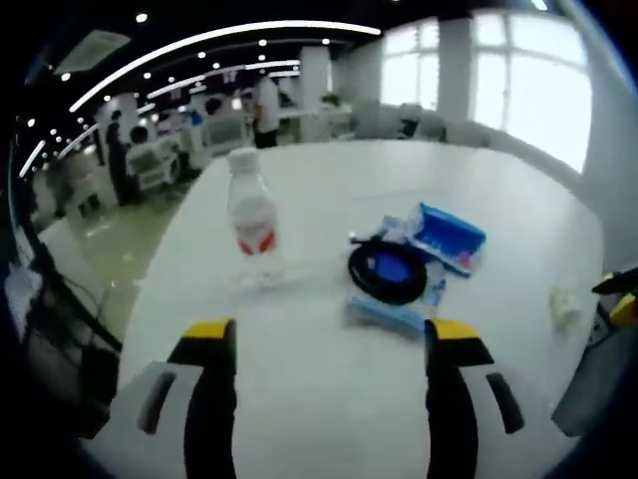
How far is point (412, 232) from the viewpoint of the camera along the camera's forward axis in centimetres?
31.2

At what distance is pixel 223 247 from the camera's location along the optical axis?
338 millimetres

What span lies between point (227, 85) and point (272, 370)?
3222mm

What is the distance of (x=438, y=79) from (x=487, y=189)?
294.1 centimetres

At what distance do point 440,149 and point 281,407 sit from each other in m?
1.255

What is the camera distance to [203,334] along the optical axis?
0.278 ft

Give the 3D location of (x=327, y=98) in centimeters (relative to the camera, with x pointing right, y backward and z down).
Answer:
(-0.9, -305.4, -231.7)

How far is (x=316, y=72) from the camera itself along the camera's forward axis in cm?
415.7

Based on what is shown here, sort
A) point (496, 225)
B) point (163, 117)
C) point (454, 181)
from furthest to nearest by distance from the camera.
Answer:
point (163, 117) → point (454, 181) → point (496, 225)

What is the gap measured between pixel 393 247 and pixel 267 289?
0.189 metres

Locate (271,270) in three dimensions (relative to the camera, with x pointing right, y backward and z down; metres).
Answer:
(-0.075, -0.274, 0.047)

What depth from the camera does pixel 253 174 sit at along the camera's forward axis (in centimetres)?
20.2

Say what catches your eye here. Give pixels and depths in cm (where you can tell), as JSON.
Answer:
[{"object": "flat blue packet", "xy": [392, 315], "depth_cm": 21.4}, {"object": "white table", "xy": [328, 419]}, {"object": "coiled black cable", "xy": [387, 271]}, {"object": "blue tissue pack", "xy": [447, 236], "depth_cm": 30.1}, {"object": "clear plastic bottle", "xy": [253, 233]}]

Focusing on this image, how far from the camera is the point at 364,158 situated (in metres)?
0.749

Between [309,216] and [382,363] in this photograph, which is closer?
[382,363]

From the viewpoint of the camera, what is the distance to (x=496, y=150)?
1.810 meters

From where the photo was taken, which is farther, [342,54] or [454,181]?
[342,54]

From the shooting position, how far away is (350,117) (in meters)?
2.678
